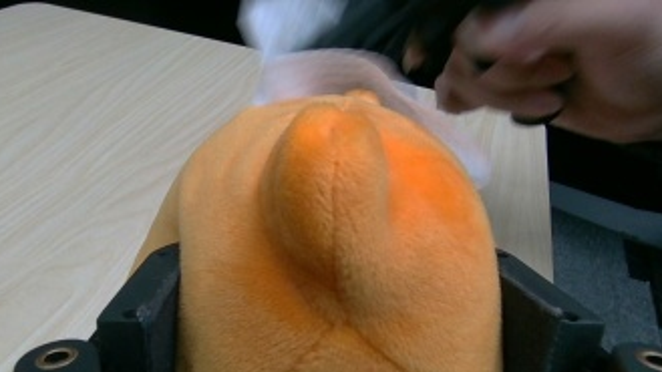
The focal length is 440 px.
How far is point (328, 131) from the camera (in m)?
0.068
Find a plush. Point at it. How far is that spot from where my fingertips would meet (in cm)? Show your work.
Where the fingertips would meet: at (324, 270), depth ≈ 11.4 cm
Plush: at (320, 214), depth ≈ 6.5 cm
Ahead = object depth − fingertip depth = 6.5 − 11.4 = -4.9 cm
Right of the fingertips ≈ -0.5 cm
Down from the fingertips ≈ -1.2 cm
Straight-line distance = √(ahead² + right² + down²) = √((-4.9)² + (-0.5)² + (-1.2)²) = 5.1 cm
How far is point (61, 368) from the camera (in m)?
0.062
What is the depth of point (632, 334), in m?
1.071
